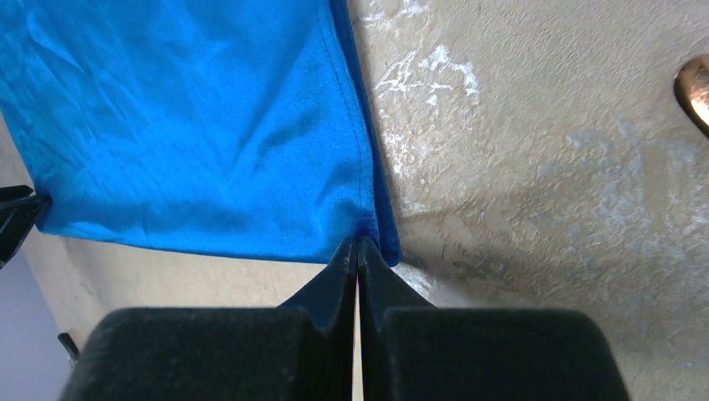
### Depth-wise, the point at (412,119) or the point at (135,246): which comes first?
The point at (412,119).

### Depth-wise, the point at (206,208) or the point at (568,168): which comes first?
The point at (568,168).

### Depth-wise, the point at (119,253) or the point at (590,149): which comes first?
The point at (590,149).

